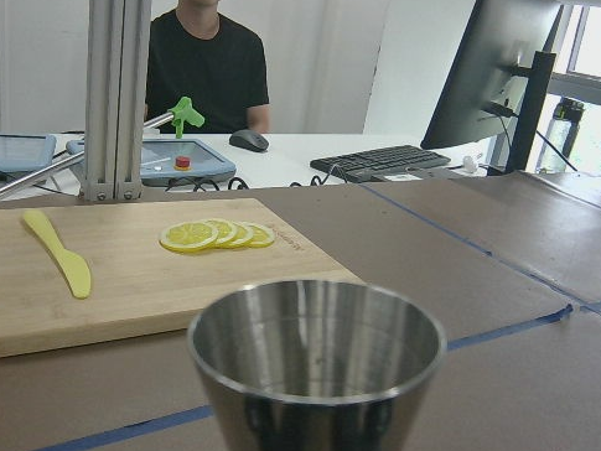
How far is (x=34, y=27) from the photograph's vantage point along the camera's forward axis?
226.5 centimetres

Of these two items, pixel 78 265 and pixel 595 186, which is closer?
pixel 78 265

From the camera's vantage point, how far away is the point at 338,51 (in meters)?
2.608

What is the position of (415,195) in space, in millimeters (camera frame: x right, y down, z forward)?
(181, -48, 923)

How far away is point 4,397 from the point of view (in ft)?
1.170

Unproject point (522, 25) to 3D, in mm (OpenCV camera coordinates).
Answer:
(439, -398, 1164)

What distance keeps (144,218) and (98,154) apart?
10.3 cm

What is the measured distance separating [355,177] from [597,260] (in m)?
0.601

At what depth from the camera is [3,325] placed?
39.4 centimetres

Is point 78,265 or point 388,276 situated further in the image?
point 388,276

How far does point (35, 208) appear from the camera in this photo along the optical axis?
1.913 ft

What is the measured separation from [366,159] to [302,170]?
201 mm

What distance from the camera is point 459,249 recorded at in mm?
728

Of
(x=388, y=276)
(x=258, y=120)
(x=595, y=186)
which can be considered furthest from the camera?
(x=258, y=120)

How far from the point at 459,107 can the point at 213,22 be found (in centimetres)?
95.4

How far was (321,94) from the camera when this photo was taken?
107.08 inches

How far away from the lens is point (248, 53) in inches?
71.20

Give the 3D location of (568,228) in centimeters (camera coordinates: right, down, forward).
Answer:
(39.6, 0.4, 88.1)

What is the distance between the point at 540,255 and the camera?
75.5cm

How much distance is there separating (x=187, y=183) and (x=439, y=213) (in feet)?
1.578

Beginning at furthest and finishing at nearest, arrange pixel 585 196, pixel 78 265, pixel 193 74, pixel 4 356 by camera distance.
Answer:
1. pixel 193 74
2. pixel 585 196
3. pixel 78 265
4. pixel 4 356

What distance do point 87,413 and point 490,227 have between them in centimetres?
63.0

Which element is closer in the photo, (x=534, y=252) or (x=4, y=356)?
(x=4, y=356)
